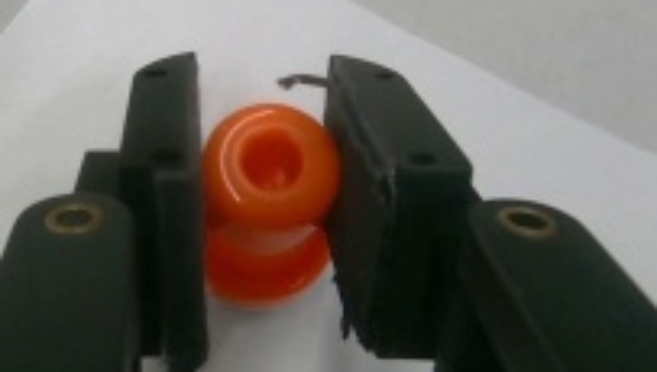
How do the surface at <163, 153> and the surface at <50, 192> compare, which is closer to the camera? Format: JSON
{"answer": "surface at <163, 153>"}
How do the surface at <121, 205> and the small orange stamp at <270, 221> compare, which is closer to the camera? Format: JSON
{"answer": "surface at <121, 205>"}
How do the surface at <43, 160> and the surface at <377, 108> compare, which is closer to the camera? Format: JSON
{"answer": "surface at <377, 108>"}
